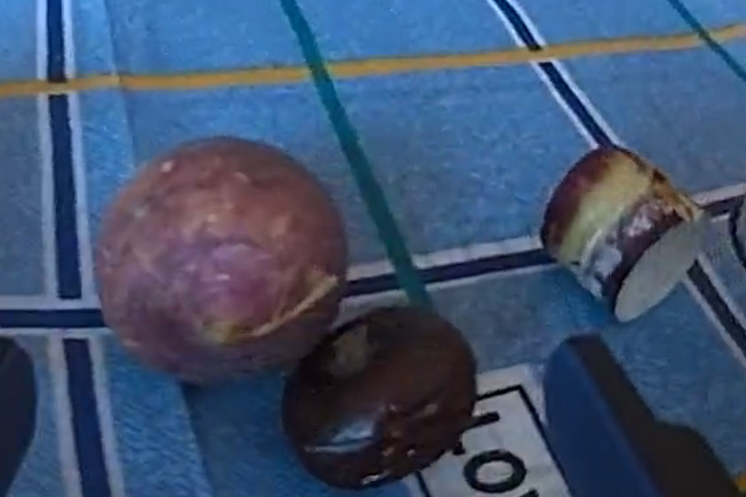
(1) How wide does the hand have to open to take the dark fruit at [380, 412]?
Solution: roughly 3.6 cm
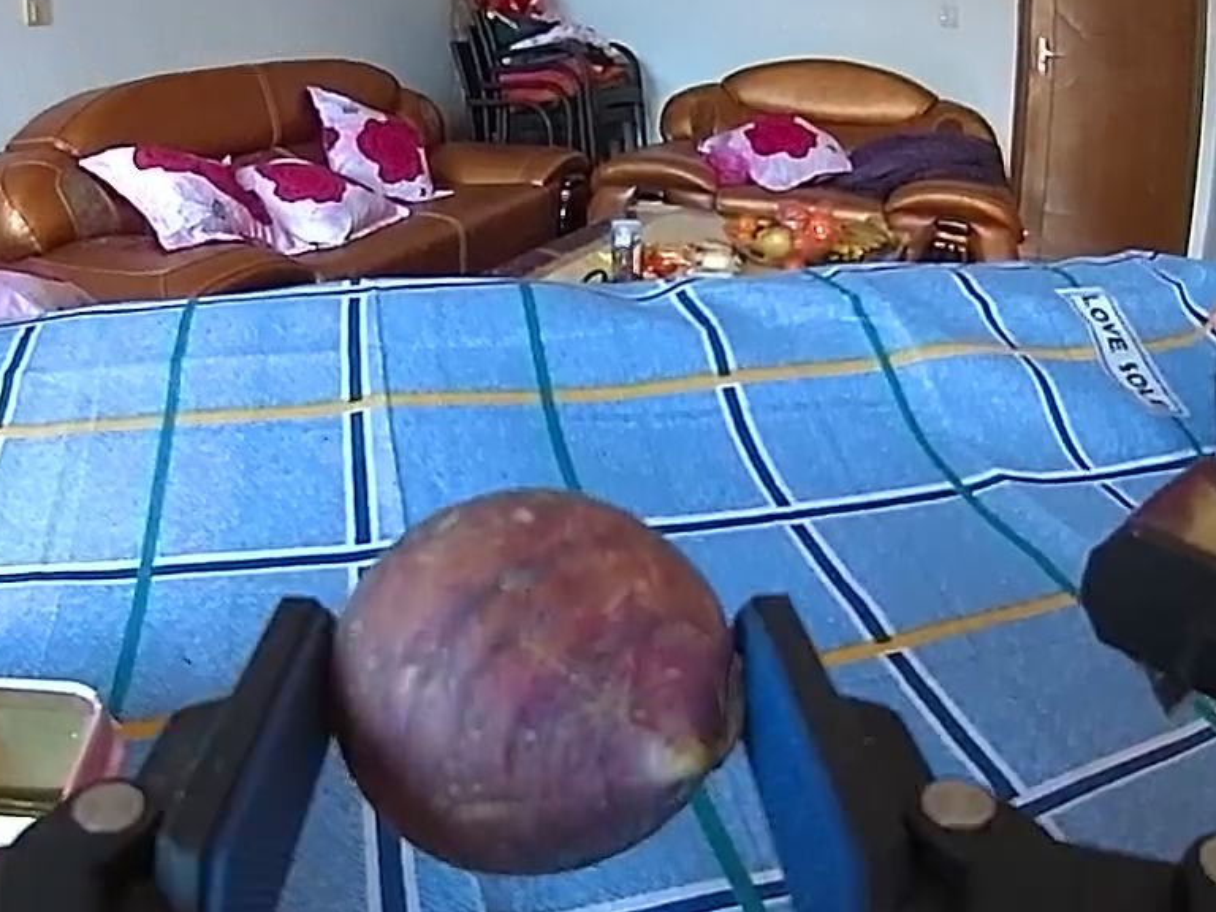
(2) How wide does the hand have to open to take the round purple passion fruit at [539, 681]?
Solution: roughly 4.5 cm
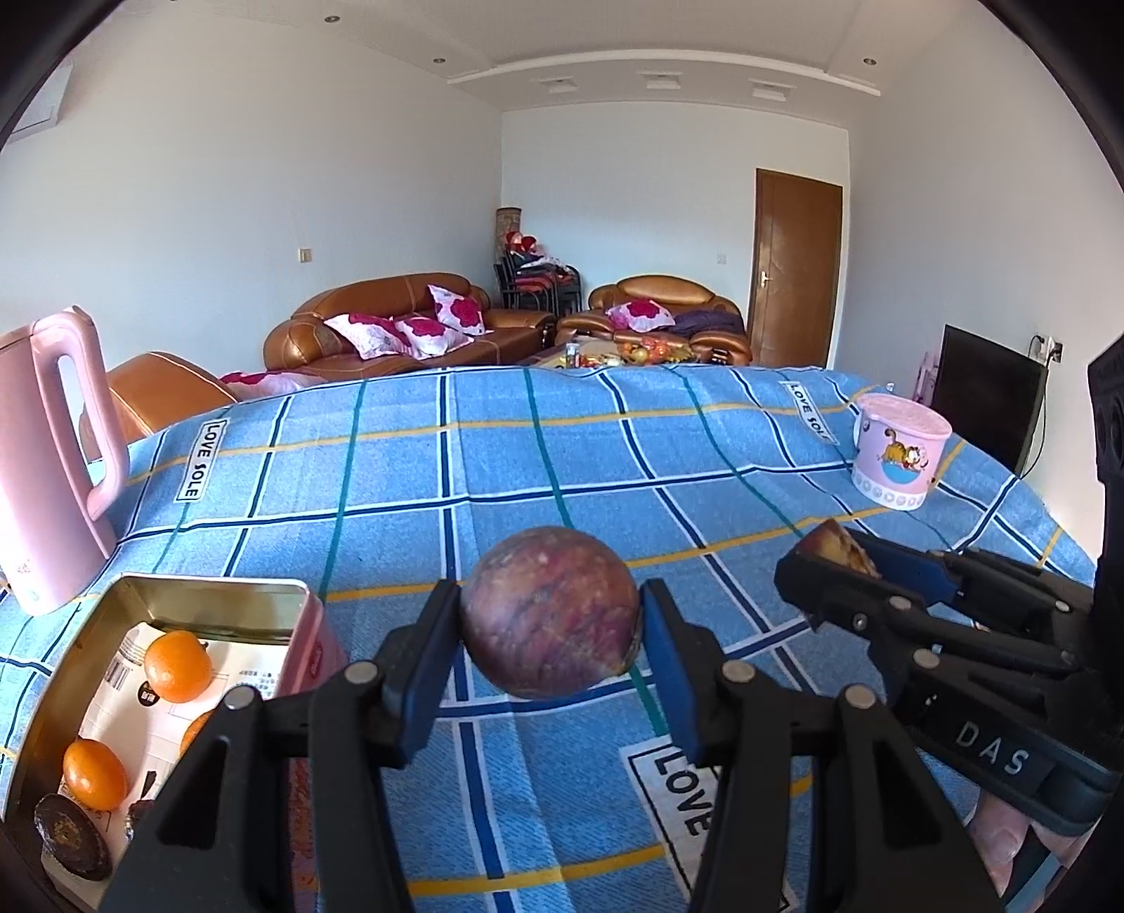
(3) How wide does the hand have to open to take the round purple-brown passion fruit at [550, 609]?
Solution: roughly 4.6 cm
